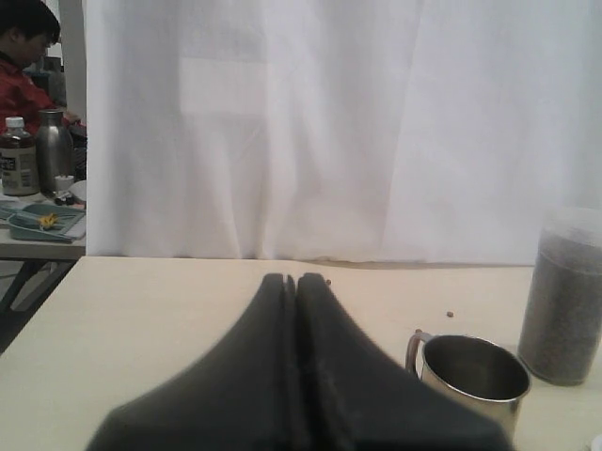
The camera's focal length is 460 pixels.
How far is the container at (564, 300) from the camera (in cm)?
47.7
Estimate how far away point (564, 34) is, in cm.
65.2
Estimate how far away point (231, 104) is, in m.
0.622
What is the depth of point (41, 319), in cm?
52.4
